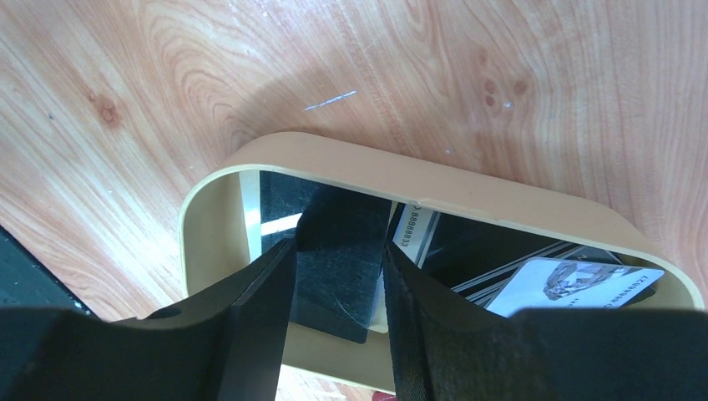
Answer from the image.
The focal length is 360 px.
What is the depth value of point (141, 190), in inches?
It's about 7.1 inches away.
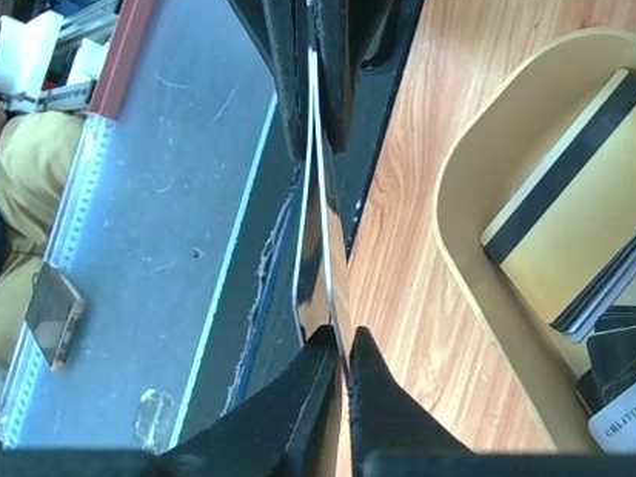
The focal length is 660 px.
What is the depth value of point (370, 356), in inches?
It's about 4.9 inches away.
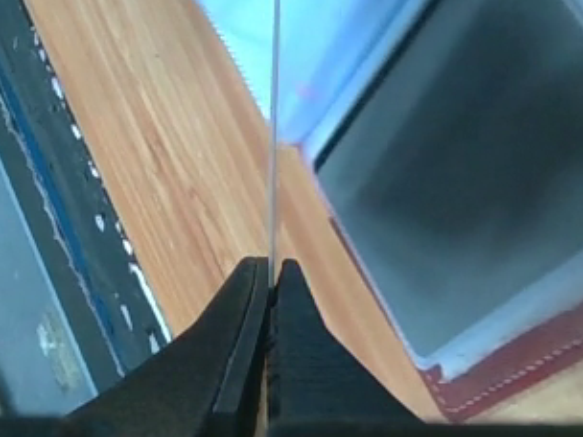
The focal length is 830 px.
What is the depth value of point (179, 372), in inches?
It's about 3.6 inches away.
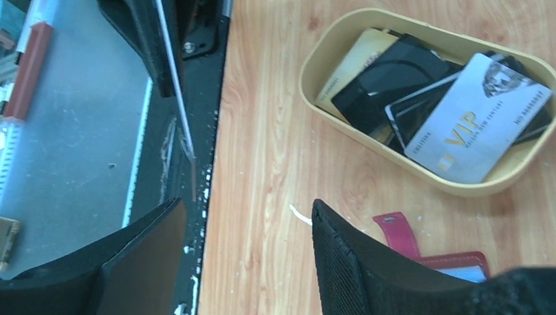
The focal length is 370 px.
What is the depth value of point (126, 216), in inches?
It's about 17.5 inches away.
